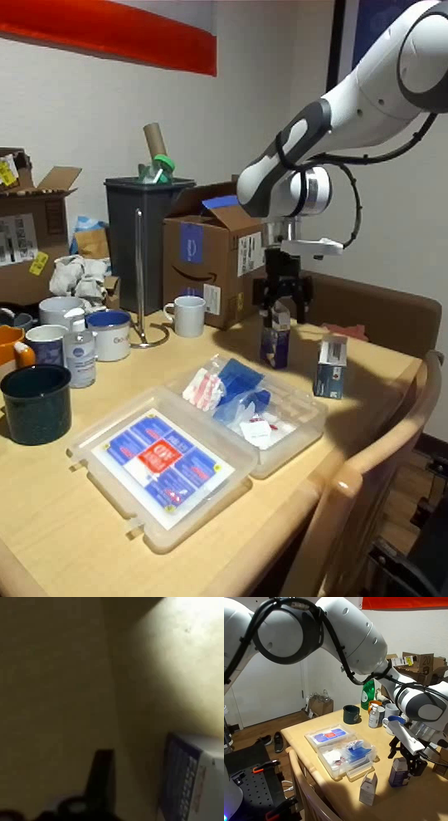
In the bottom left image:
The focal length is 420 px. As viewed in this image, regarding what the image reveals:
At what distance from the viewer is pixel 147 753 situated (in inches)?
10.17

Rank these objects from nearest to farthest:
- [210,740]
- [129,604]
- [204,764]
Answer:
[204,764] < [210,740] < [129,604]

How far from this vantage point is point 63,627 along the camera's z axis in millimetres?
256

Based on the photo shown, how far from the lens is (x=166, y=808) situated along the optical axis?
23.2cm

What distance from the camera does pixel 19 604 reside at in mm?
255

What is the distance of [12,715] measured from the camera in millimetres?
257

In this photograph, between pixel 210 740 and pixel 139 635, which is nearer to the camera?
pixel 210 740

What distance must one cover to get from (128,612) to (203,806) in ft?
0.444

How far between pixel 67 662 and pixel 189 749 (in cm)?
9.8

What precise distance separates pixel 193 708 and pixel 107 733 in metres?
0.055

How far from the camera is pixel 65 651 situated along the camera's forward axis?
0.841 ft

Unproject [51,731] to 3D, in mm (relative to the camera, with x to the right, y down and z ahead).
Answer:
(-36, 13, 257)

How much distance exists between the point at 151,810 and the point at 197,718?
64 mm

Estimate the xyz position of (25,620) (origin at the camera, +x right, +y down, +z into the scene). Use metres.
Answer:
(-0.051, -0.052, 0.256)

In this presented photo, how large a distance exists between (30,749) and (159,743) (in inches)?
3.06

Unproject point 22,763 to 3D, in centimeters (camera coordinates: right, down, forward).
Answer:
(-5.3, 3.3, 25.8)

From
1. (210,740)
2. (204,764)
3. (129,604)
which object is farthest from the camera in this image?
(129,604)

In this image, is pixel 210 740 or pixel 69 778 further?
pixel 69 778

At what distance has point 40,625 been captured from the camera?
256 millimetres

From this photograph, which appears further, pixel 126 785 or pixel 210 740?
pixel 126 785

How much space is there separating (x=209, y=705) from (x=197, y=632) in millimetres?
46

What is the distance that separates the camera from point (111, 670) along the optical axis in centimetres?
25.7

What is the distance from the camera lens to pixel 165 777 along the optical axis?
24.8 centimetres
